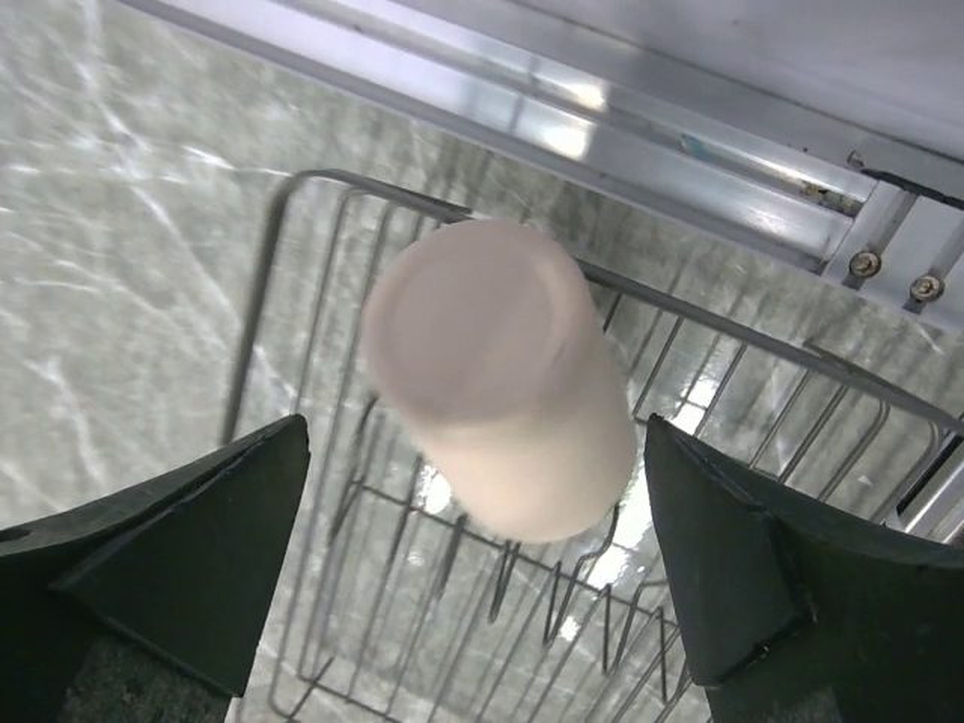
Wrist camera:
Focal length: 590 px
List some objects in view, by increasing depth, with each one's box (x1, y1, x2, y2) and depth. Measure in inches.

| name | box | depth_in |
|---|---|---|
| pale pink cup | [362, 220, 637, 542] | 6.1 |
| silver metal frame | [124, 0, 964, 331] | 10.5 |
| black wire dish rack | [223, 170, 961, 723] | 16.3 |
| silver metal frame | [223, 170, 964, 721] | 17.2 |

